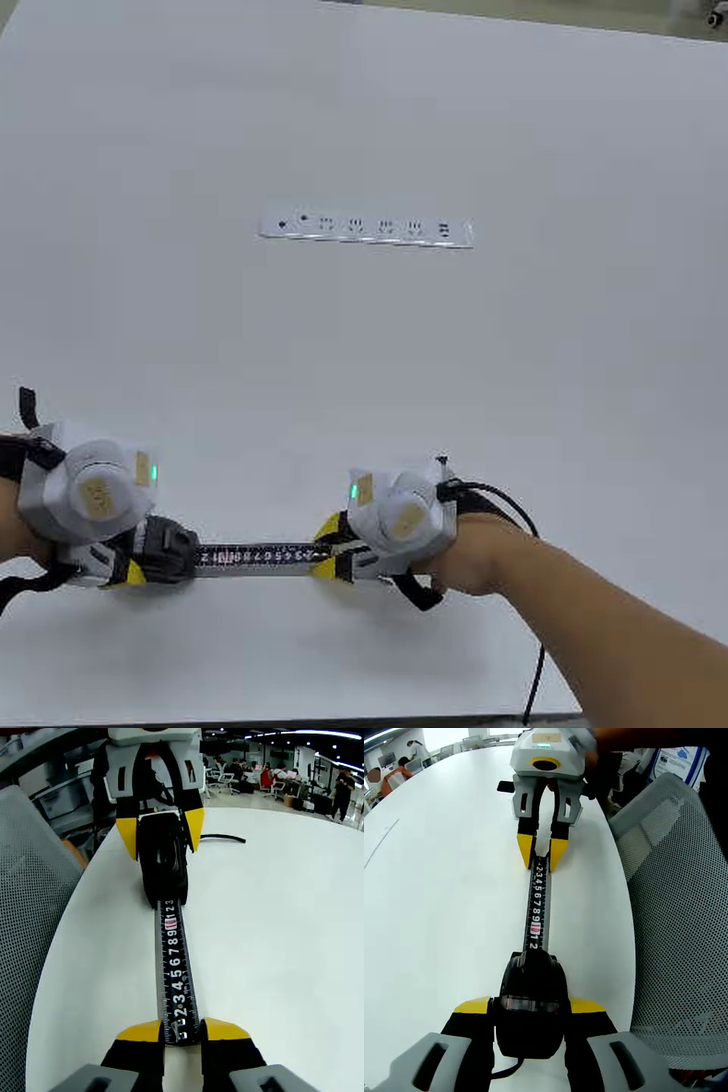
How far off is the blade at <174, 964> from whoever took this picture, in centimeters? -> Around 13.9 centimetres
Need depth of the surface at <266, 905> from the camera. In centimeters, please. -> Around 19.9 centimetres
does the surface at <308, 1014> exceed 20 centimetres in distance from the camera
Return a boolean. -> False
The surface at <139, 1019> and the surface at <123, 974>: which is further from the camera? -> The surface at <123, 974>
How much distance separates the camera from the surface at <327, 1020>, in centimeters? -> Around 10.2 centimetres
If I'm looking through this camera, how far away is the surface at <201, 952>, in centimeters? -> Around 16.2 centimetres
